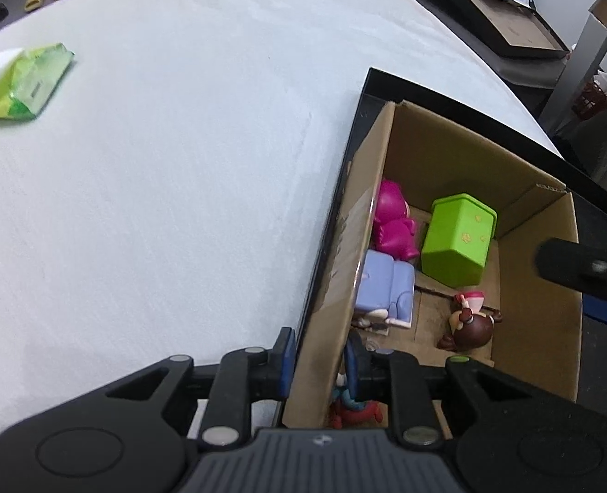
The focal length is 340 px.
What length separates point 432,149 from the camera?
0.204 meters

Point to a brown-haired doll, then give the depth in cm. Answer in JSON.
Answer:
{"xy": [470, 322], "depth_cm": 20.5}

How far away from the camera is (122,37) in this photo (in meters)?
0.307

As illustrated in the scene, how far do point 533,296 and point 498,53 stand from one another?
1.607 feet

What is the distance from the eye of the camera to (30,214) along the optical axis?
0.700 ft

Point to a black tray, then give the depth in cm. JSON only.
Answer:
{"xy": [601, 196], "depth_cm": 31.1}

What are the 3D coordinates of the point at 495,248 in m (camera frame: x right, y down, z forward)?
(0.161, 0.001, 0.257)

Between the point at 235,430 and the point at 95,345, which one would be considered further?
the point at 95,345

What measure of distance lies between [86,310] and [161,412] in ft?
0.575

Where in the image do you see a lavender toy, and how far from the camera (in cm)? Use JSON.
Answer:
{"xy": [386, 288], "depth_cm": 19.0}

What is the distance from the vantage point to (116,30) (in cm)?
31.2

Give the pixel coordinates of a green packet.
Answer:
(26,85)

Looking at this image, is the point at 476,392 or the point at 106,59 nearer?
the point at 476,392

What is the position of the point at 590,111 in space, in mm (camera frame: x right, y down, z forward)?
(534, -261, 436)

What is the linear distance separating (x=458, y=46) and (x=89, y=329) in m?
0.545

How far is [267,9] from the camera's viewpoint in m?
0.360

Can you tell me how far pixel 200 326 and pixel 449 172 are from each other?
19.4 cm

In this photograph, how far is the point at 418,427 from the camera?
60 mm

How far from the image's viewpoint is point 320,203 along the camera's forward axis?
25.5 centimetres

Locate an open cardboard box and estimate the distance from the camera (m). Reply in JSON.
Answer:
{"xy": [535, 296], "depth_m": 0.196}

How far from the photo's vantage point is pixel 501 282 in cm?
24.1

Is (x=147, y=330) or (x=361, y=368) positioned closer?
(x=361, y=368)

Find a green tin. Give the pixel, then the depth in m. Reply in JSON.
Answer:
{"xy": [459, 238], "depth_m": 0.203}
